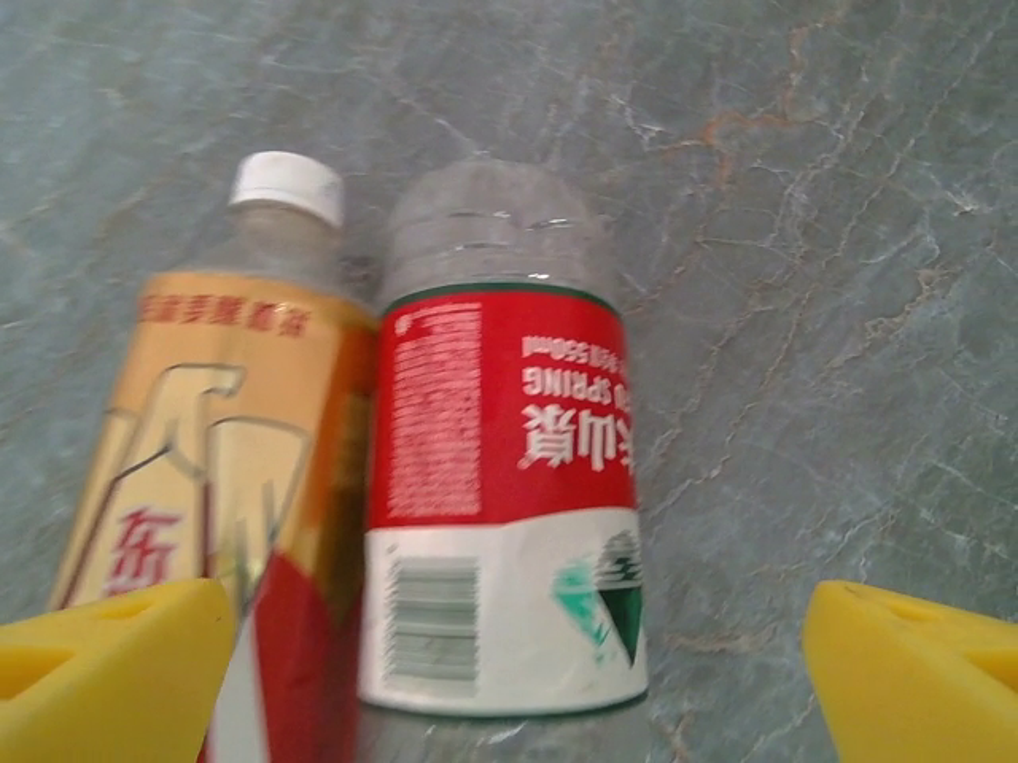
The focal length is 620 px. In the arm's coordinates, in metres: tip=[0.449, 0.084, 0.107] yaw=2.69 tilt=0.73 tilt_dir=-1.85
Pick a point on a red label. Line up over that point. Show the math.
Red label: pixel (501, 477)
Where the gripper would land: (542, 594)
Offset right in the picture ≈ -0.008 m
Offset up in the picture ≈ 0.023 m
Picture right, in the arm's axes = (cos(yaw), sin(yaw)) = (cos(2.69), sin(2.69)) = (-0.900, 0.436)
Picture up, in the arm's axes = (-sin(yaw), cos(yaw)) = (-0.436, -0.900)
Move = offset right × picture right + offset up × picture up = -0.008 × (-0.900, 0.436) + 0.023 × (-0.436, -0.900) = (-0.003, -0.024) m
New position = tip + move = (0.449, 0.084) + (-0.003, -0.024) = (0.446, 0.060) m
Distance to move = √((-0.003)² + (-0.024)²) = 0.024 m
Lined up before moving (within 0.02 m)? 0.024 ≥ 0.02, so no
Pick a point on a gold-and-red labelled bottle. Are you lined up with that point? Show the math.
Gold-and-red labelled bottle: pixel (223, 461)
Where the gripper would land: (542, 594)
Offset right in the picture ≈ -0.068 m
Offset up in the picture ≈ 0.027 m
Picture right, in the arm's axes = (cos(yaw), sin(yaw)) = (cos(2.69), sin(2.69)) = (-0.900, 0.436)
Picture up, in the arm's axes = (-sin(yaw), cos(yaw)) = (-0.436, -0.900)
Move = offset right × picture right + offset up × picture up = -0.068 × (-0.900, 0.436) + 0.027 × (-0.436, -0.900) = (0.049, -0.054) m
New position = tip + move = (0.449, 0.084) + (0.049, -0.054) = (0.498, 0.030) m
Distance to move = √(0.049² + (-0.054)²) = 0.073 m
Lined up (within 0.02 m)? 0.073 ≥ 0.02, so no
